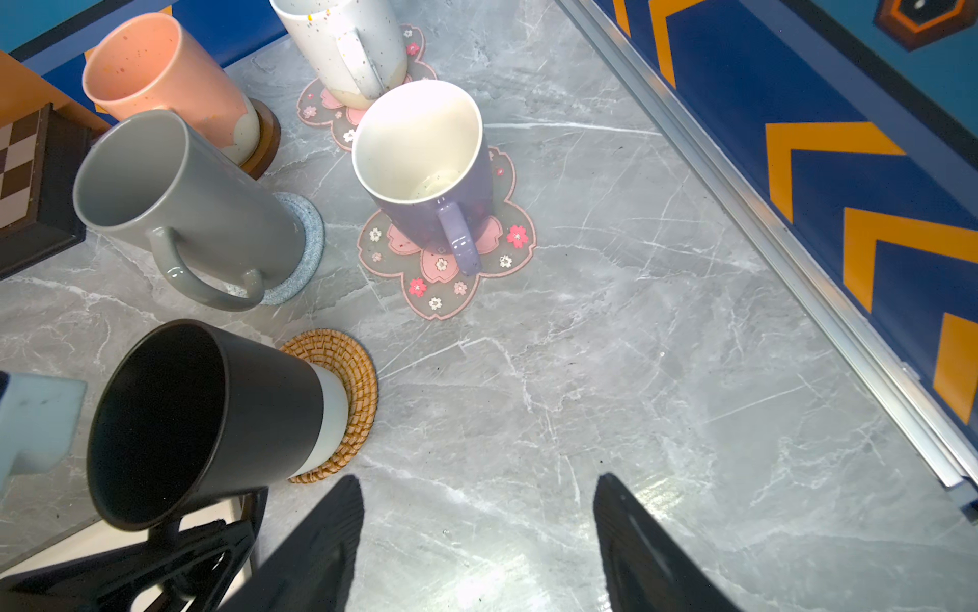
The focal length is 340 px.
The gripper must shift which way to line up with the lavender mug at <423, 164>, left or right?
left
Of the light-blue crochet coaster at <309, 238> and the blossom coaster at <436, 290>, which do my fingertips lie closer to?
blossom coaster
How much further along its pointing direction must the tool tip go to reach the level of the rattan coaster at <354, 371>, in cm? Leave out the unit.
16
How far is the speckled white mug at <344, 42> from the end effector fingertips, in cm? Leave out the unit.
30
The grey mug at <190, 212> is the target. How far do I shift sideways and vertically to align, in cm? Leave out the unit. Use signs: + is left and up.
[17, 4]
Determine the left-right offset of the peach mug at <164, 74> from the fingertips. Answer in cm. Leave out the unit. Positive means left.
23
Does the dark wooden disc lie left or right of the jaws?
left
